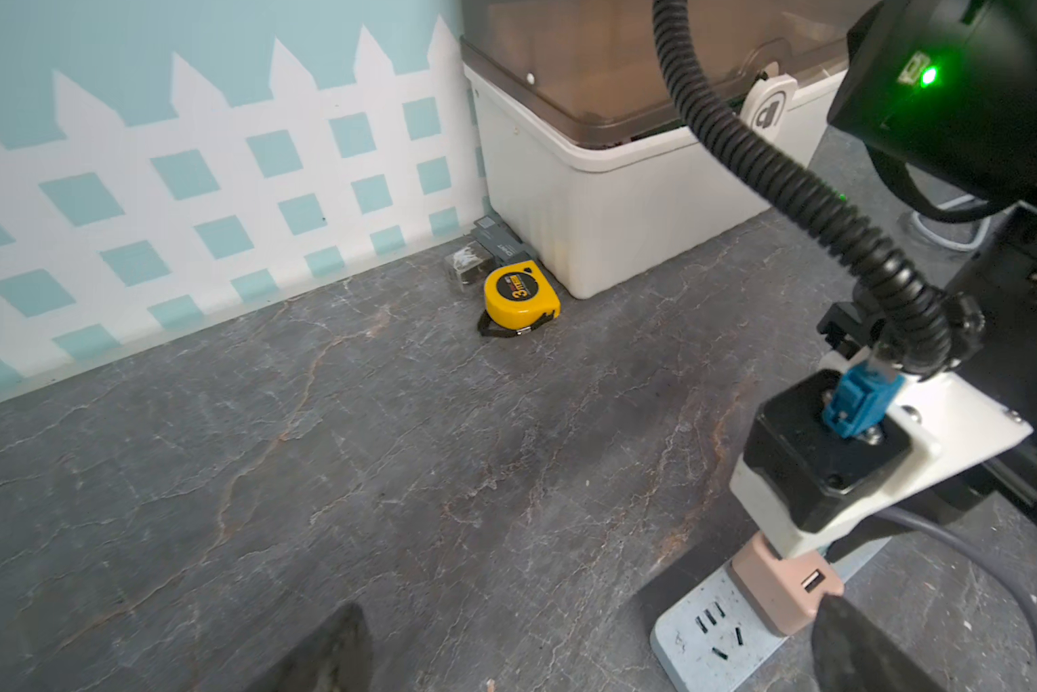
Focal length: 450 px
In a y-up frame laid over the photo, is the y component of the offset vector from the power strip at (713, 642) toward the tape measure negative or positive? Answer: positive
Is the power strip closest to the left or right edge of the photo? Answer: right
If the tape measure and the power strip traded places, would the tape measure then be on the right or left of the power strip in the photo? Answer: right
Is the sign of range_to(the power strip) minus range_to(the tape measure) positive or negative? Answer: negative
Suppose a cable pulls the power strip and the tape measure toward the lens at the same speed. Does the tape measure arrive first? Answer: no
